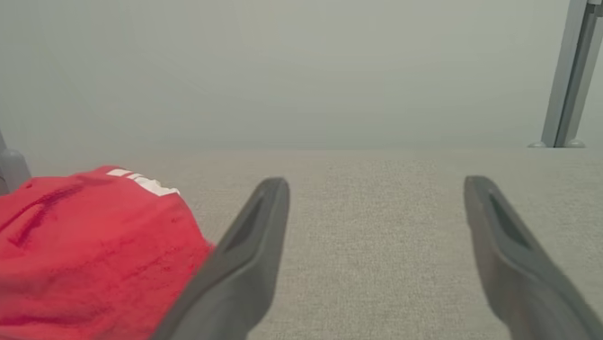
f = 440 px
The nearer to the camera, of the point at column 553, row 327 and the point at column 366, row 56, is the point at column 553, row 327.
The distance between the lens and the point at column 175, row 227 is 28.5 cm.
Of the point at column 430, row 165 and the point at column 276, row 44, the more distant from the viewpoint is the point at column 276, row 44.
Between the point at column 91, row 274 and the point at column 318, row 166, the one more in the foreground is the point at column 91, row 274.
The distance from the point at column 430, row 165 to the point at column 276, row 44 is 37.6 cm.
